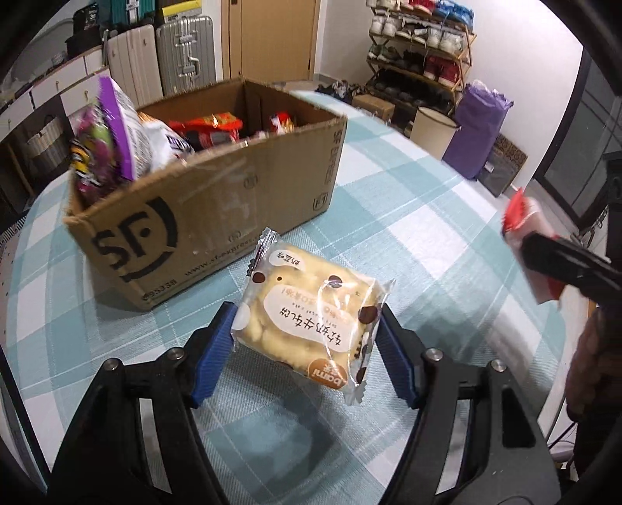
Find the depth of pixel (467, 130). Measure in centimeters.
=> 120.4 cm
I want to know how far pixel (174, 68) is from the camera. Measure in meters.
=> 1.095 m
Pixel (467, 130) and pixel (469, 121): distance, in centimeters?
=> 7.2 cm
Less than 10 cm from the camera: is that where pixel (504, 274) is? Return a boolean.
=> false
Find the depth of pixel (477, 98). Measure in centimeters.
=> 102.3 cm
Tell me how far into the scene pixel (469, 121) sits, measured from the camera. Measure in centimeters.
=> 116.0 cm
